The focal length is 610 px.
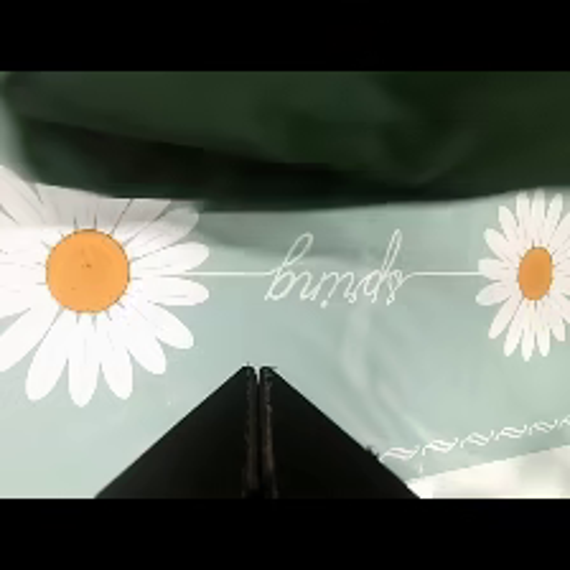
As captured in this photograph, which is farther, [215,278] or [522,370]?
[522,370]

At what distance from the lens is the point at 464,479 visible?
0.421 metres

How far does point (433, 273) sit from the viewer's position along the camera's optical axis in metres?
0.390

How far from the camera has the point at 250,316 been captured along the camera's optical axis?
32.7 centimetres

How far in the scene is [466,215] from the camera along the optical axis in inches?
15.72

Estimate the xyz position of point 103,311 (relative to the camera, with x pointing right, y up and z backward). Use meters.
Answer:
(-0.076, -0.008, -0.288)

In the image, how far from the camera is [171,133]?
0.973 feet

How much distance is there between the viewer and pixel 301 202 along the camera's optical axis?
337 millimetres

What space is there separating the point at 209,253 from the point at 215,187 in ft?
0.111

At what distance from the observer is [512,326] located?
1.412 feet

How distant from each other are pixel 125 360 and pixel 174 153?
0.103 meters

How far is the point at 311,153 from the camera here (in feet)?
1.105

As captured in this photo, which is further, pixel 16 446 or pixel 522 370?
pixel 522 370

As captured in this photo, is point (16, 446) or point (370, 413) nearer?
point (16, 446)

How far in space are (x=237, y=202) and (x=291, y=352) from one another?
0.291 ft

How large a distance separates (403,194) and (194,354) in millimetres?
162

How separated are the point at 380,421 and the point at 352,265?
0.100m

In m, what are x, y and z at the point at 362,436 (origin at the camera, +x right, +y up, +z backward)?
(0.059, -0.087, -0.373)

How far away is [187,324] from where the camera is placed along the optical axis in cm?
30.9

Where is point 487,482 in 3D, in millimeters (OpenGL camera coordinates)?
(157, -133, -433)

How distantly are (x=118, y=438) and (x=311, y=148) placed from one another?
0.601 ft
